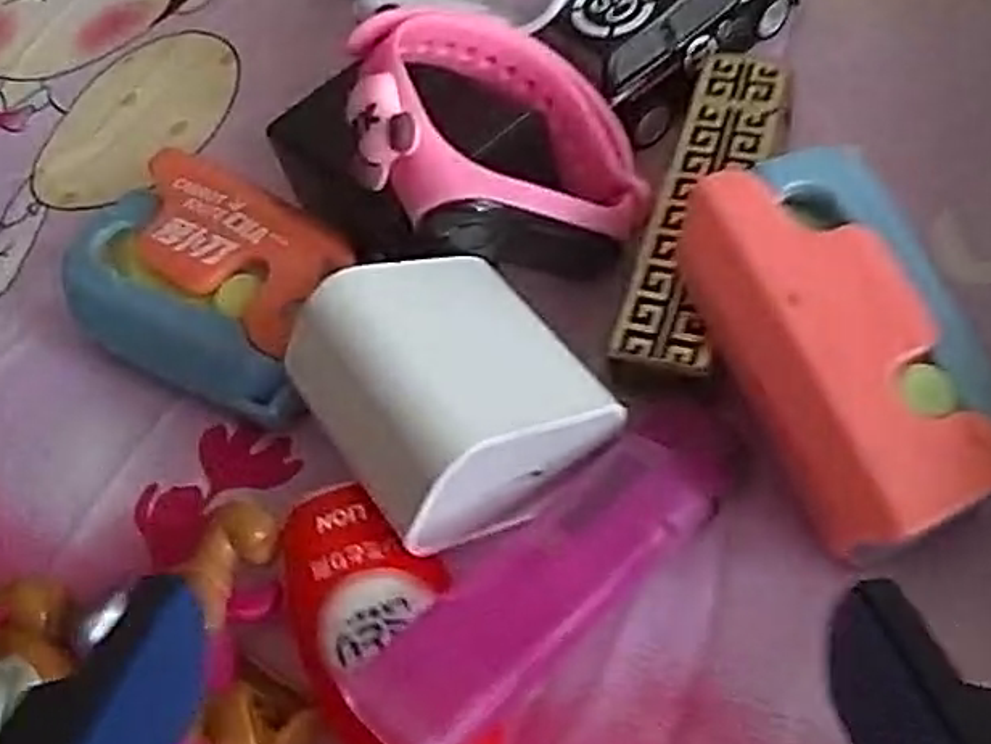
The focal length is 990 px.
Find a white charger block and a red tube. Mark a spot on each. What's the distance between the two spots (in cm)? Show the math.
White charger block: at (452, 393), depth ≈ 15.0 cm
Red tube: at (356, 603), depth ≈ 15.0 cm
Offset across the image ≈ 3.6 cm
Depth offset = 15.0 - 15.0 = 0.0 cm
Straight-line distance = √(offset across the image² + depth offset²) = √(3.6² + 0.0²) = 3.6 cm
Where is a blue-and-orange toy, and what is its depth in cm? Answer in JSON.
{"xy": [203, 281], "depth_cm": 19.4}
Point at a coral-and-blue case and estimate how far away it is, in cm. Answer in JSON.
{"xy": [847, 345], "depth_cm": 15.1}
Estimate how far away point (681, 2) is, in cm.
20.8
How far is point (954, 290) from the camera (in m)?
0.180
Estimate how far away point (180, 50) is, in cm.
27.1
